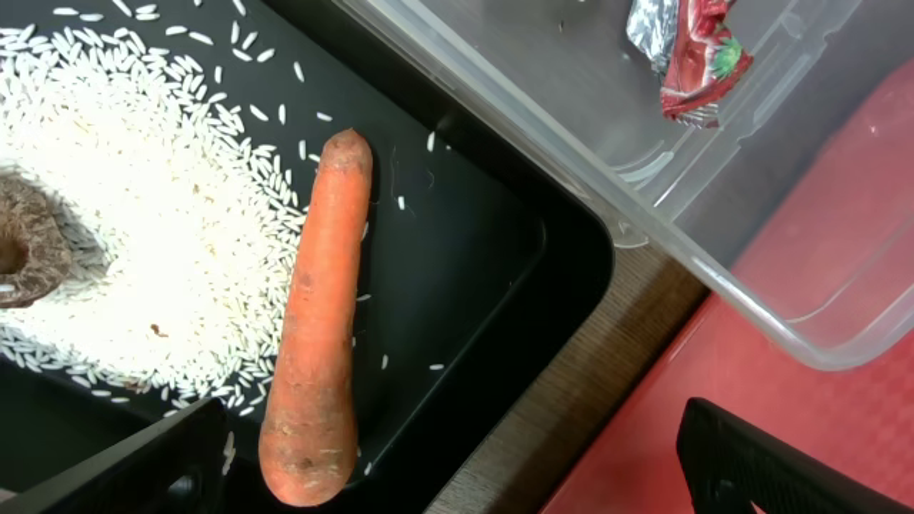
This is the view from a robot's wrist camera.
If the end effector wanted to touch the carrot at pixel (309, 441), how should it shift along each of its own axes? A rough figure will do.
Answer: 5 centimetres to the left, 6 centimetres down, 5 centimetres forward.
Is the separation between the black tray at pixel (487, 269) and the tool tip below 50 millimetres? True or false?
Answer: False.
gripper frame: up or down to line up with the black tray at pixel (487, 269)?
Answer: Down.
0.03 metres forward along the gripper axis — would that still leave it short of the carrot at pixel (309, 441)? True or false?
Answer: True.
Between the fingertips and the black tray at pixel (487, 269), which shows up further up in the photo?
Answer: The black tray at pixel (487, 269).
